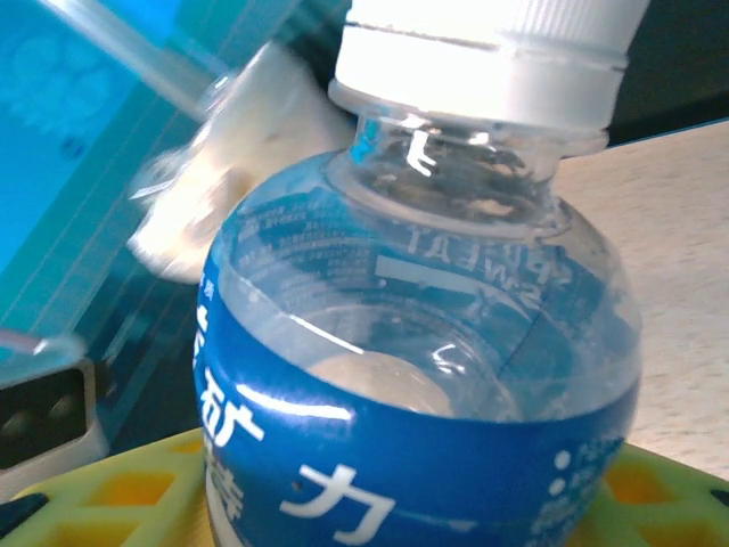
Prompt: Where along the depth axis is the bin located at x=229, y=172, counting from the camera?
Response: 38.8 cm

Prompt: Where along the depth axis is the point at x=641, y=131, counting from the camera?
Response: 42.2 cm

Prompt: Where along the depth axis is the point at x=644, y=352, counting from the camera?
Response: 31.4 cm

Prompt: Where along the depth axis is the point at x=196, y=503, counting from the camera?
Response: 6.1 cm

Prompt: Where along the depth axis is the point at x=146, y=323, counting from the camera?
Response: 69.1 cm

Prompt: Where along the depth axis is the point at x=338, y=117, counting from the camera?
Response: 46.7 cm

